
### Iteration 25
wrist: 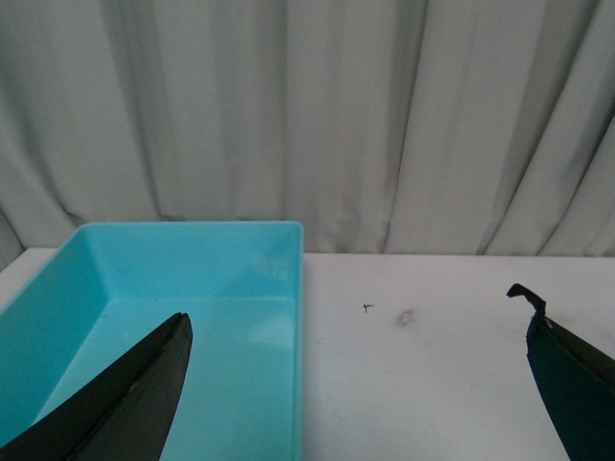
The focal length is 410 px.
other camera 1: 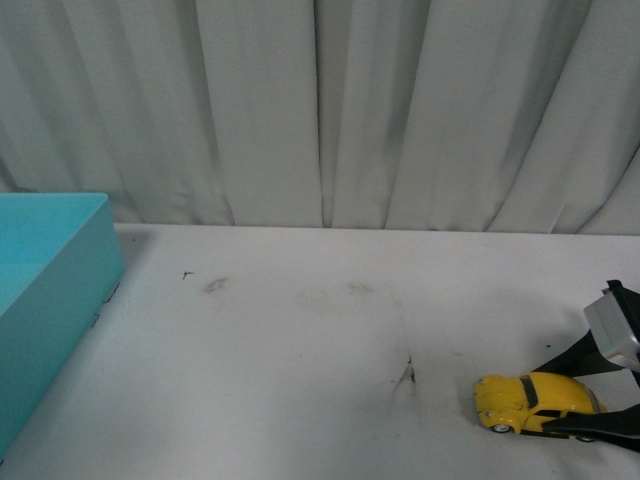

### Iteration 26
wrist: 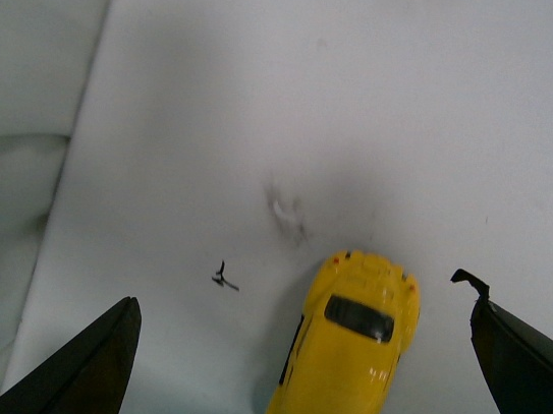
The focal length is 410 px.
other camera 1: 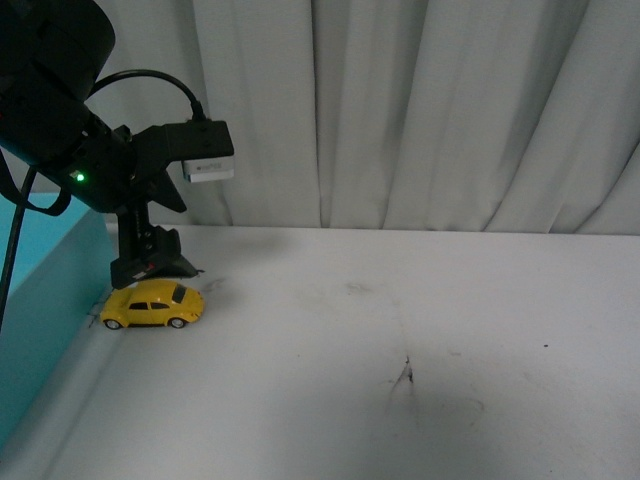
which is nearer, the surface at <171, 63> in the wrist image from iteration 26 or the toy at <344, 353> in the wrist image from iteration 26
the toy at <344, 353> in the wrist image from iteration 26
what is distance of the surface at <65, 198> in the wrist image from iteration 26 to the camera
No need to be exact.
9 inches
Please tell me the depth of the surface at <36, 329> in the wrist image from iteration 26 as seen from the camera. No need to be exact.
9 inches
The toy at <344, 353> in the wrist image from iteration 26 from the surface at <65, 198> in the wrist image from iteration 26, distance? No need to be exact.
7 inches
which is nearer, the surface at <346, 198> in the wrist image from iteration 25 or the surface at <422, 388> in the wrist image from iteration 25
the surface at <422, 388> in the wrist image from iteration 25
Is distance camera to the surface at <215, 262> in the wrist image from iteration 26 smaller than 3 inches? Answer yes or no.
no
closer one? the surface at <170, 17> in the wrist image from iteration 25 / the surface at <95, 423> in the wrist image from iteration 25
the surface at <95, 423> in the wrist image from iteration 25
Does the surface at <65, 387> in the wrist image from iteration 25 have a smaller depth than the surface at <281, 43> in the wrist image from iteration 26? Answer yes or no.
no
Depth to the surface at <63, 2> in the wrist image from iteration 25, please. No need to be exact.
15 inches
